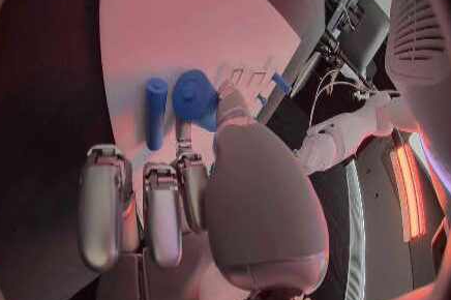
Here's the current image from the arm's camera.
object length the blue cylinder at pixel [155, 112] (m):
0.047
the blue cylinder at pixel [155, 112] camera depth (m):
0.087
